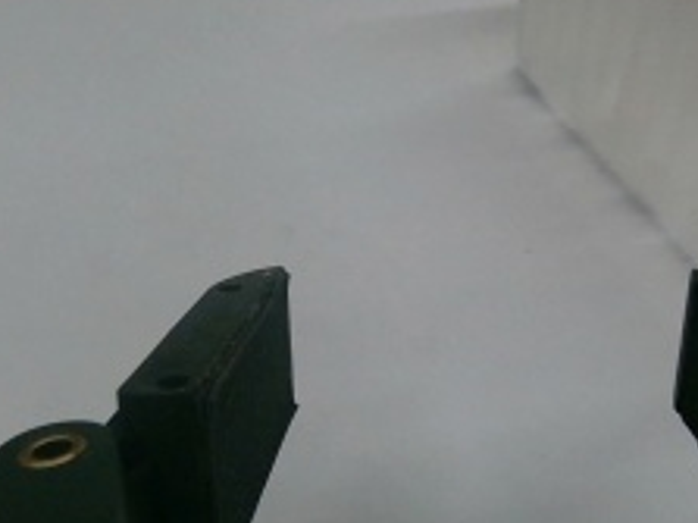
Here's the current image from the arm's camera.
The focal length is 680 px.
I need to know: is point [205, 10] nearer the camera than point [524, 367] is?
no
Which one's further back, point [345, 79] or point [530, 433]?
point [345, 79]
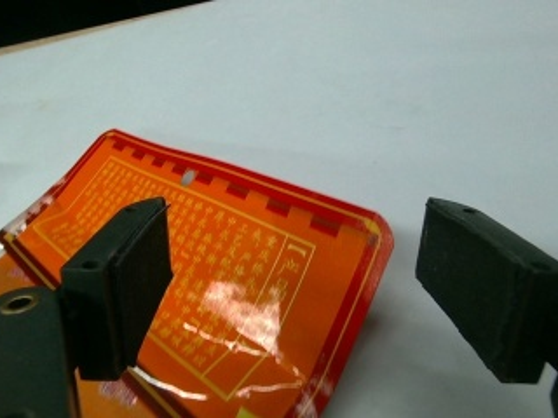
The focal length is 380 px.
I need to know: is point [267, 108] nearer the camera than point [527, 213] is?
no
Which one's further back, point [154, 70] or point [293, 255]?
point [154, 70]
